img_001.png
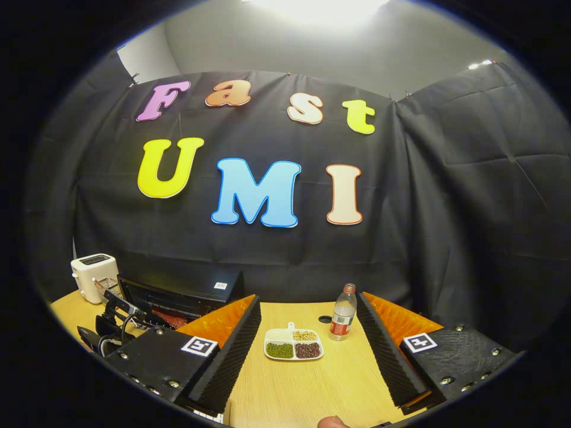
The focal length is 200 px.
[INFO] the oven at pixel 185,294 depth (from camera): 34.2 centimeters
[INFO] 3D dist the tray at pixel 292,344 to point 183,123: 107.6 centimeters
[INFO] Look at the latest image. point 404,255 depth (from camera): 83.3 centimeters
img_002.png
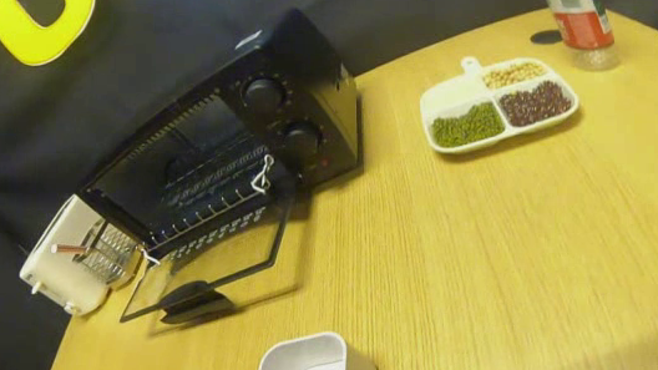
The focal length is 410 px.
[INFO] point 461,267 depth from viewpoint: 27.5 centimeters
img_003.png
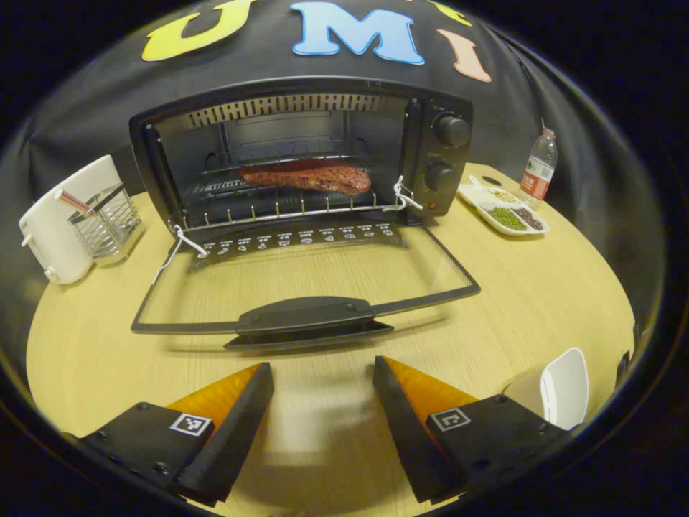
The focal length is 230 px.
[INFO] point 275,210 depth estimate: 26.1 centimeters
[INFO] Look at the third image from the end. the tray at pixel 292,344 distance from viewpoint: 38.7 centimeters
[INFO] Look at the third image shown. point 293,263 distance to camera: 24.0 centimeters
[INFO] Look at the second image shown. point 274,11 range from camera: 65.4 centimeters
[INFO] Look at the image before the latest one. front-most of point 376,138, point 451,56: point 376,138
